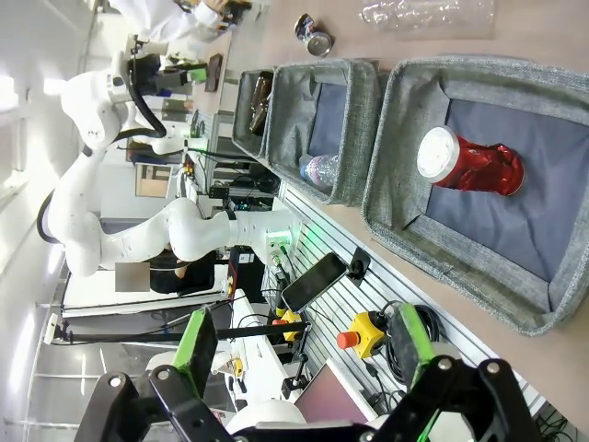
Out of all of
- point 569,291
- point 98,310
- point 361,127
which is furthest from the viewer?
point 98,310

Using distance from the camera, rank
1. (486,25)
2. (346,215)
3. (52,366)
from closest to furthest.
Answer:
(486,25)
(346,215)
(52,366)

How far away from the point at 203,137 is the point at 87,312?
7.990ft

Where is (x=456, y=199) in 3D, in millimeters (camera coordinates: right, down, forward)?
(200, -35, 380)

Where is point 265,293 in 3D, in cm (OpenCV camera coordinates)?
(-12.1, 26.8, 133.7)

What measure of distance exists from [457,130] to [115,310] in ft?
12.531

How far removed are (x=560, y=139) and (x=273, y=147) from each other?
590 mm

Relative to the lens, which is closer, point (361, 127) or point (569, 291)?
point (569, 291)

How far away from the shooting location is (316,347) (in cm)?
94.8

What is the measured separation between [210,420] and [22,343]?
382.8 cm

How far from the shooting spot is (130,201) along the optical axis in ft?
17.085

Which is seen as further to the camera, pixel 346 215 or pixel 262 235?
pixel 262 235

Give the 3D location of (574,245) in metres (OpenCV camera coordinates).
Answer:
(0.265, 0.017, 0.237)

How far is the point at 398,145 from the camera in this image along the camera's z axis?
421 millimetres

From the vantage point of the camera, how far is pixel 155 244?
38.46 inches

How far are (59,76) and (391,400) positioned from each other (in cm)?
472.0

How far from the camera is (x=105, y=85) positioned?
1.901 ft

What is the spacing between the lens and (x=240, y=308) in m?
1.374

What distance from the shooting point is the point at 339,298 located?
865mm

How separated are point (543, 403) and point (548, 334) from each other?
0.212m

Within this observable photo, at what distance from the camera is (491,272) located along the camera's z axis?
33.0 centimetres

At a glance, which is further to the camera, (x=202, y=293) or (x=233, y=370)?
(x=202, y=293)

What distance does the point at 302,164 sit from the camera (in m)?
0.705
